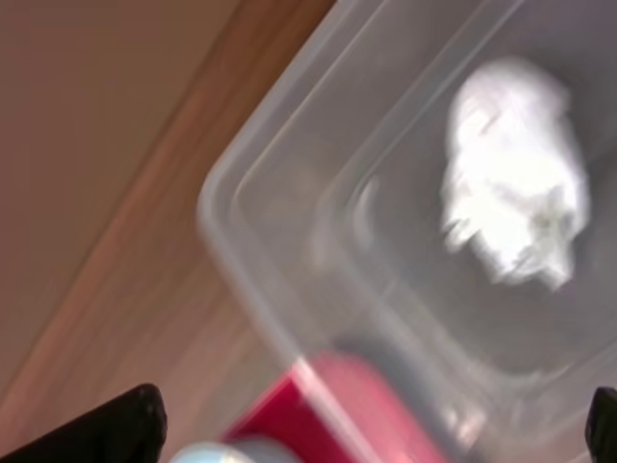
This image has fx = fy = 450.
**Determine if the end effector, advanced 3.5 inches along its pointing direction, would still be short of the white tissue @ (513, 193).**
yes

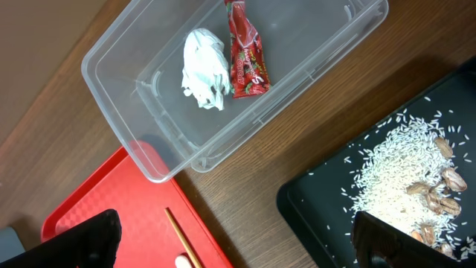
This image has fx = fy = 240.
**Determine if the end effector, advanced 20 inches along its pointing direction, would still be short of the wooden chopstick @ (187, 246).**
no

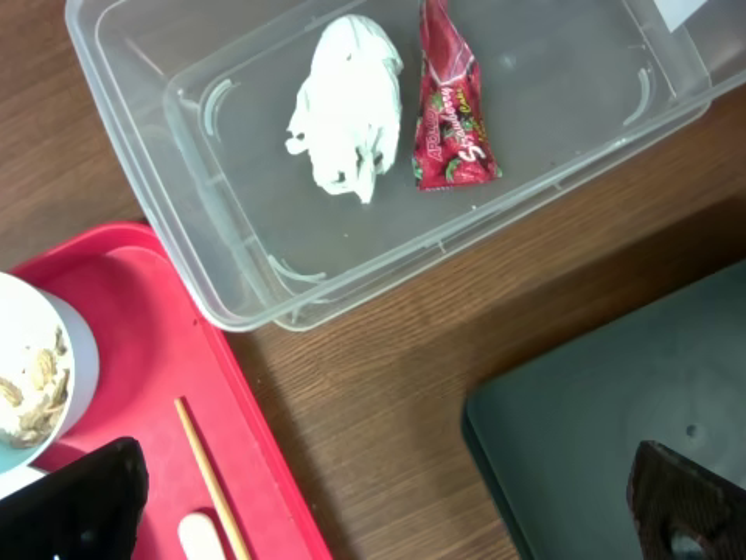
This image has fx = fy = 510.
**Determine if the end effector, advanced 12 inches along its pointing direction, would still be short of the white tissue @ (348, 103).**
no

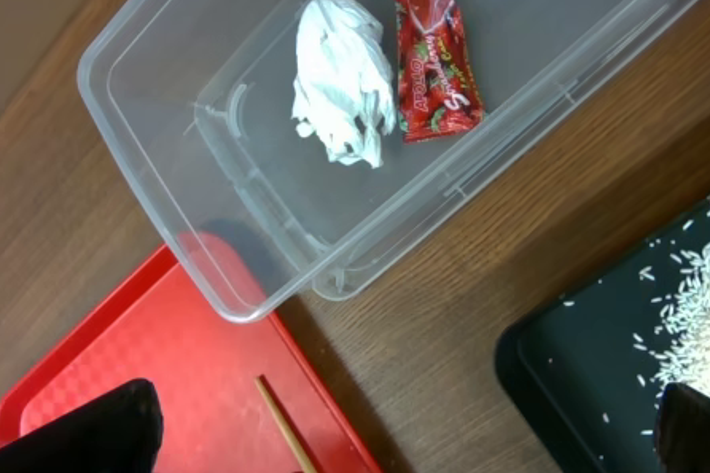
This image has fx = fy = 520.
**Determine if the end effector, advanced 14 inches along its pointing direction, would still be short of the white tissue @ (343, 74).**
no

